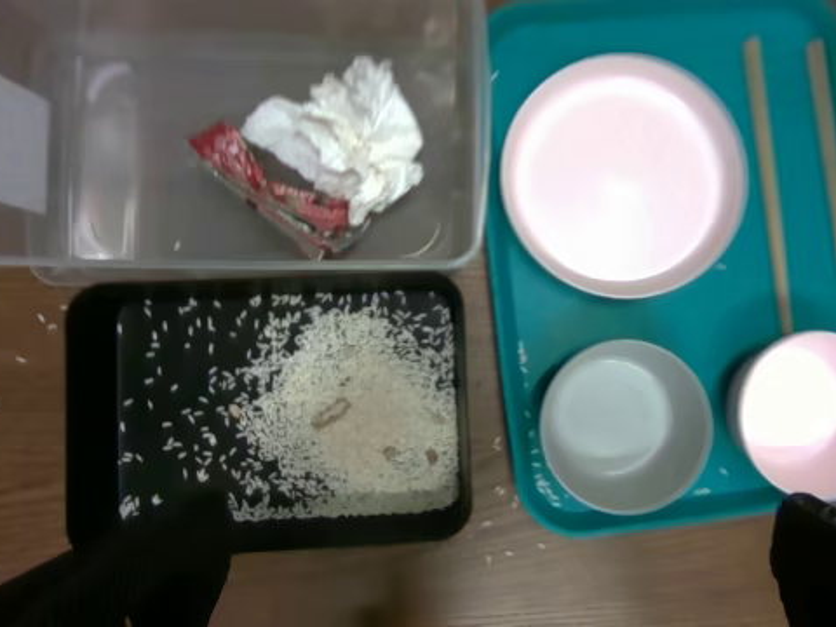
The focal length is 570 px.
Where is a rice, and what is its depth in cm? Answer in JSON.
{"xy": [338, 410], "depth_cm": 42.0}
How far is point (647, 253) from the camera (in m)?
0.440
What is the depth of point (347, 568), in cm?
42.2
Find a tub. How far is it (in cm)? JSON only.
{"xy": [121, 157], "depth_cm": 41.6}
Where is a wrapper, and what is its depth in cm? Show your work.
Position in the image: (269, 188)
Endpoints: (211, 127), (345, 244)
Apparent size = √((345 − 211)² + (244 − 127)²) = 178 px
Physical size ≈ 11.9 cm
Depth = focal length × physical size / apparent size = 570 × 11.9 / 178 = 38.1 cm
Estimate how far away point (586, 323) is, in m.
0.439
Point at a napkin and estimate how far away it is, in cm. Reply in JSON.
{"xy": [343, 136], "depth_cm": 38.3}
